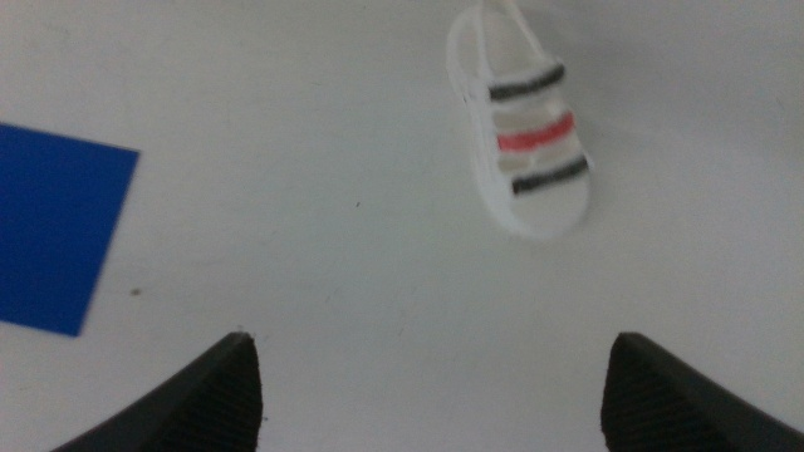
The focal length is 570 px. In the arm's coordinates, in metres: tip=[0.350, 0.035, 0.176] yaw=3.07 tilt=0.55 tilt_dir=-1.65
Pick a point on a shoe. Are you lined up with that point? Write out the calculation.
Shoe: pixel (521, 139)
Going straight down, the gripper lands at: (412, 352)
Gap right in the picture ≈ 0.052 m
Gap up in the picture ≈ 0.103 m
Picture right, in the arm's axes = (cos(yaw), sin(yaw)) = (cos(3.07), sin(3.07)) = (-0.997, 0.072)
Picture up, in the arm's axes = (-sin(yaw), cos(yaw)) = (-0.072, -0.997)
Move = gap right × picture right + gap up × picture up = 0.052 × (-0.997, 0.072) + 0.103 × (-0.072, -0.997) = (-0.059, -0.099) m
New position = tip + move = (0.350, 0.035) + (-0.059, -0.099) = (0.291, -0.064) m
Distance to move = √((-0.059)² + (-0.099)²) = 0.115 m
Lined up (within 0.02 m)? 0.115 ≥ 0.02, so no
